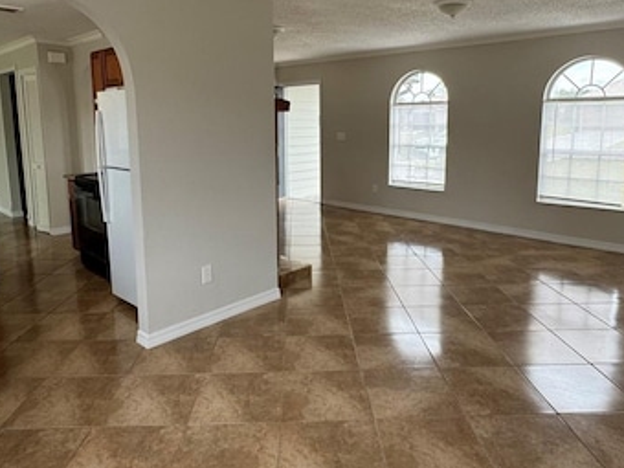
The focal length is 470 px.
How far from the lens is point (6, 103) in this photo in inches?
260

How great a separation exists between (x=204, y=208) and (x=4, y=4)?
8.37ft

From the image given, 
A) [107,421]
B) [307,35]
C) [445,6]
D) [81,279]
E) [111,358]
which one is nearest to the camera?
[107,421]

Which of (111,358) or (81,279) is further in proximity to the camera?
(81,279)

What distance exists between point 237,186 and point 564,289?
2923 millimetres

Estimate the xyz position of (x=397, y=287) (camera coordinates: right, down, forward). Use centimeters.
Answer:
(75, 44, 419)

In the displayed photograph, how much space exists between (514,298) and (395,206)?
3365 millimetres

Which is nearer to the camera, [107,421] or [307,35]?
[107,421]

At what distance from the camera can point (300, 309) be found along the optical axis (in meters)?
3.68

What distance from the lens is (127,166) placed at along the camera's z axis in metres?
3.11

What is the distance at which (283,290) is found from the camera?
4.03 metres

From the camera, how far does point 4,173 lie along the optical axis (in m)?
6.96

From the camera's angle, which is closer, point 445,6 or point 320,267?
point 445,6

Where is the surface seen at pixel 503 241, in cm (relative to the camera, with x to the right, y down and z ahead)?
(230, 5, 569)

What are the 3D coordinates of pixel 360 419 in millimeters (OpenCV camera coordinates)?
(236, 883, 2395)

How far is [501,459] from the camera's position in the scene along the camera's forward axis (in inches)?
83.6

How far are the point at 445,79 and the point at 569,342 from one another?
4117 millimetres

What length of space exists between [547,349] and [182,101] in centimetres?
279

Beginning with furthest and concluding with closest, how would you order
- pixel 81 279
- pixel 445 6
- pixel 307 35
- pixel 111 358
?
pixel 307 35 > pixel 81 279 > pixel 445 6 > pixel 111 358

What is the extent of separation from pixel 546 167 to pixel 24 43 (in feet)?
21.1

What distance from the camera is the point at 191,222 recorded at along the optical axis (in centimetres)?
313

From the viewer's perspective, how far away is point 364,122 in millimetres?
7174

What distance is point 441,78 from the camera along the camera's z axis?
6224mm
